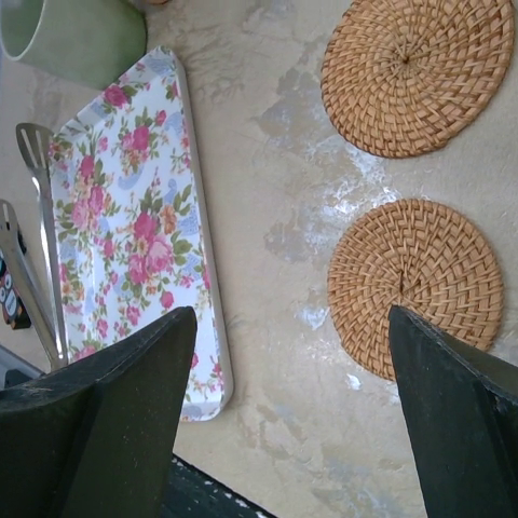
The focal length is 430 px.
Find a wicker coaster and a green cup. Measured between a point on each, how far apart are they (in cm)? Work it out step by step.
Wicker coaster: pixel (410, 254), depth ~ 22.8 cm
Green cup: pixel (86, 42), depth ~ 33.9 cm
Gap across the image ~ 28.8 cm
Depth gap = 33.9 - 22.8 = 11.1 cm
Distance = sqrt(gap across the image**2 + depth gap**2) = sqrt(28.8**2 + 11.1**2) = 30.9 cm
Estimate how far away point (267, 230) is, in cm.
29.3
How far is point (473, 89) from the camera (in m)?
0.210
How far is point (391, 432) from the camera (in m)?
0.238
